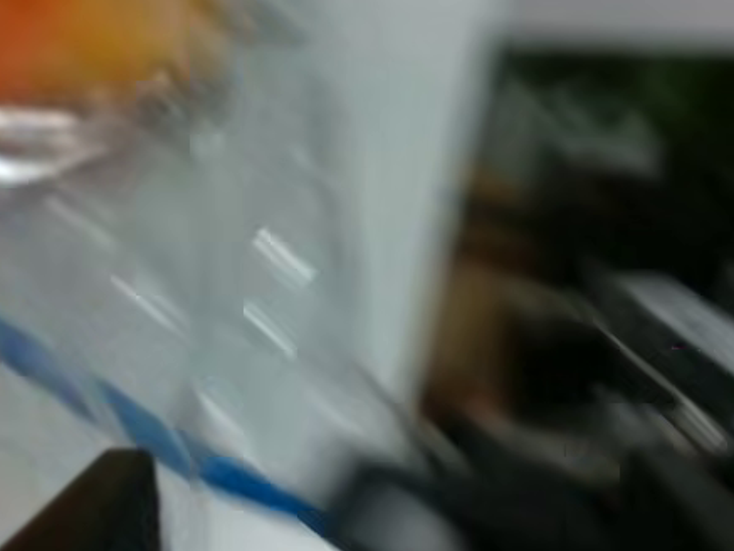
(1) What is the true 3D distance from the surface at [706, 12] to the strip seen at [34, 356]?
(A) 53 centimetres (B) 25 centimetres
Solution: A
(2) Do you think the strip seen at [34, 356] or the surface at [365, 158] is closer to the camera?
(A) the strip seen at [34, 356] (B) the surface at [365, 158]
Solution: A
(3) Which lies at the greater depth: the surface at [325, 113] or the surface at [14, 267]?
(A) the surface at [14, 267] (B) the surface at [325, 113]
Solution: B
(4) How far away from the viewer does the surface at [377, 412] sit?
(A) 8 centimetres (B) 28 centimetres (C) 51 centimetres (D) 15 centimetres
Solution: C
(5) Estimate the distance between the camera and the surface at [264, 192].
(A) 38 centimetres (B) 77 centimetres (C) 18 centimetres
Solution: A
